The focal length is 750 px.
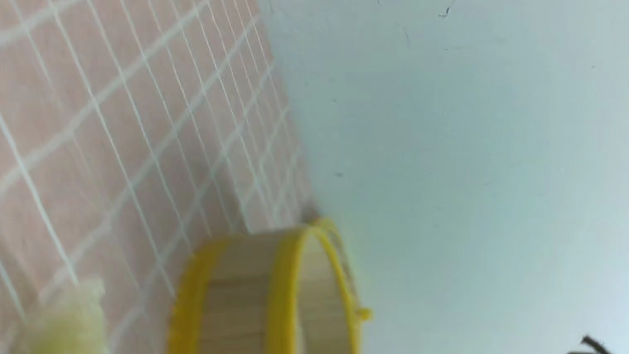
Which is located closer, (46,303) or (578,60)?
(46,303)

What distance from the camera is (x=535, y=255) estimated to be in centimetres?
83.7

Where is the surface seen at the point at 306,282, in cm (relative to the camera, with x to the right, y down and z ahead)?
(-0.6, 8.0, 56.5)

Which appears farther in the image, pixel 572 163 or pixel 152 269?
pixel 572 163

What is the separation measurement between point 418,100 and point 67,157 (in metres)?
0.461

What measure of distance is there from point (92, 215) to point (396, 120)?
0.450 m

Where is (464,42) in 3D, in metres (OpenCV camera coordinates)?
(0.149, -0.133, 0.740)

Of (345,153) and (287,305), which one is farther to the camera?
(345,153)

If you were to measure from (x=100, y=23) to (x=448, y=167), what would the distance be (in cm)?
45.0

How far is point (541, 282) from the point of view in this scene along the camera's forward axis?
33.51 inches

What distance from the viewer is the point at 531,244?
831 millimetres

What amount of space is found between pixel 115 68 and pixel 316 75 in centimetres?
34.3

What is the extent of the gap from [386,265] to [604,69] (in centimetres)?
32.1

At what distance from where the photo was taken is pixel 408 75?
761 mm

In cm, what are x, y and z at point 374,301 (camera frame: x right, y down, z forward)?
(7.1, 14.8, 88.4)

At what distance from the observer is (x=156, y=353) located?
425 mm

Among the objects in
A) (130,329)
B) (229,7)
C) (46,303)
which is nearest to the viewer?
(46,303)

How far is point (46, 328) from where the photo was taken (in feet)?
1.063

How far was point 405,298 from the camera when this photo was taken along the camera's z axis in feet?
2.884

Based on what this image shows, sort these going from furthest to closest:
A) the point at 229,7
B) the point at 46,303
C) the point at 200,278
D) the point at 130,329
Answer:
1. the point at 229,7
2. the point at 200,278
3. the point at 130,329
4. the point at 46,303

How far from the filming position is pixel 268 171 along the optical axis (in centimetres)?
68.0

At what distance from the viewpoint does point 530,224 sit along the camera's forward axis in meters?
0.819

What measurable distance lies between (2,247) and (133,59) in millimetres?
192
